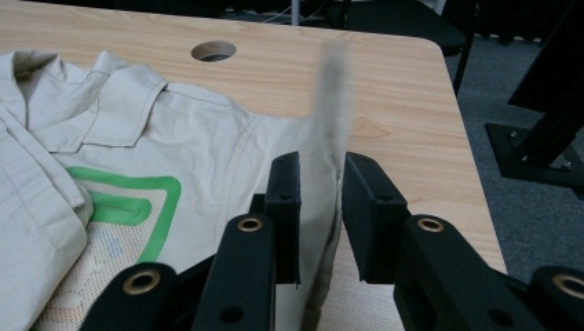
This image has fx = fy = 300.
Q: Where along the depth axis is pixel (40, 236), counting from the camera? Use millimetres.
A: ~150 millimetres
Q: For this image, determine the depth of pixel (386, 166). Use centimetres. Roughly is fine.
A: ~21 centimetres
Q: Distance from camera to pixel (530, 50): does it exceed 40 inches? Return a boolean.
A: true
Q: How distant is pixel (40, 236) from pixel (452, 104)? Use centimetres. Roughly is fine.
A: ~31 centimetres
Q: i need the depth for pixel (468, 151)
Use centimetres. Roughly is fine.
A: ~22 centimetres
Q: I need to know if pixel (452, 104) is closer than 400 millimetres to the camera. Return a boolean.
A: true
